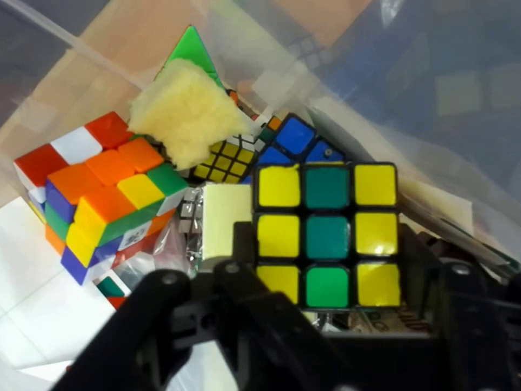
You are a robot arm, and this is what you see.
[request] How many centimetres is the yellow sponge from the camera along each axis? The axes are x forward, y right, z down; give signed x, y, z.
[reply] (18.6, -3.1, -4.0)
